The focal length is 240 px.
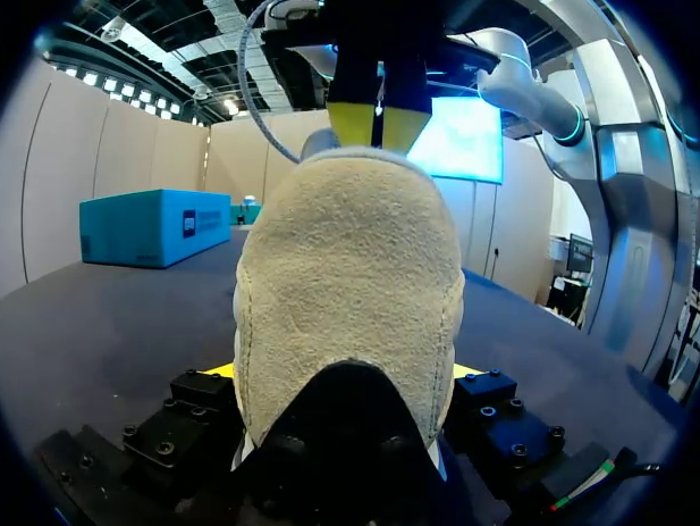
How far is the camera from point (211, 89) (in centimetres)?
341.8

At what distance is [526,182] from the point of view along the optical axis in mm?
2007

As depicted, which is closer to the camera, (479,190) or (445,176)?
(445,176)

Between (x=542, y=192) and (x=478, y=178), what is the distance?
150.9cm

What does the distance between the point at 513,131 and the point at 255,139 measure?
3649mm

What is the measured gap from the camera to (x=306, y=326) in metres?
0.063

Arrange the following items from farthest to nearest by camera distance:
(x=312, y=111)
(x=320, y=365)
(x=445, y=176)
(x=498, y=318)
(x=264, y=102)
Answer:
1. (x=264, y=102)
2. (x=312, y=111)
3. (x=445, y=176)
4. (x=498, y=318)
5. (x=320, y=365)

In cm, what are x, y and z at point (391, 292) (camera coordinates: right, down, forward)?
(1.1, 0.8, 6.5)

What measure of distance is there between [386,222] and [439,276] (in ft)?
0.074

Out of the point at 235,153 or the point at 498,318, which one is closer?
the point at 498,318

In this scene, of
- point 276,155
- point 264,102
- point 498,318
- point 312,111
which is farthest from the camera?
point 264,102

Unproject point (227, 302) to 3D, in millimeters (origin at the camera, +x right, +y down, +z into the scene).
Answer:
(-140, 45, 248)

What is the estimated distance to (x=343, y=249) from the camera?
6.4 cm

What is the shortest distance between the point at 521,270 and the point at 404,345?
2.889 metres

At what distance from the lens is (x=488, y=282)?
1.409 ft

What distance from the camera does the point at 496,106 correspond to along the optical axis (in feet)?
1.131

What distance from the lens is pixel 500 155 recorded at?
1.257m

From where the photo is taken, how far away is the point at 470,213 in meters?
2.005

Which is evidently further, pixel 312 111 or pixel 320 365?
pixel 312 111

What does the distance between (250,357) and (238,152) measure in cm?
276.7

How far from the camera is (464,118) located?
1.341 m

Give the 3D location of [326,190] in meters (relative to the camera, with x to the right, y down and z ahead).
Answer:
(-0.006, -0.020, 0.062)

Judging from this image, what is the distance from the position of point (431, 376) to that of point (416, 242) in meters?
0.040
